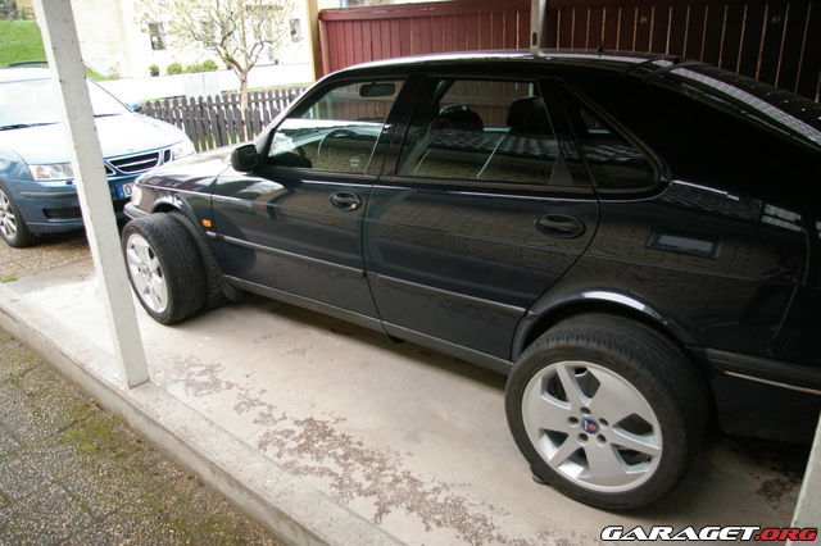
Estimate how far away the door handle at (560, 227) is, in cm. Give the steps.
Opposite edges: (535, 223), (585, 229)
Physical span ≈ 17.4 cm
Span in the image = sqrt((585 - 535)^2 + (229 - 223)^2) = 50 px
Focal length ≈ 620 px
Distance from the camera = focal length * physical span / span in the image = 620 * 17.4 / 50 = 215.8 cm
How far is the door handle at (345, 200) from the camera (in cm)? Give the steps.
Opposite edges: (329, 201), (361, 201)
Physical span ≈ 14.1 cm
Span in the image = 361 - 329 = 32 px
Distance from the camera = focal length * physical span / span in the image = 620 * 14.1 / 32 = 273.2 cm
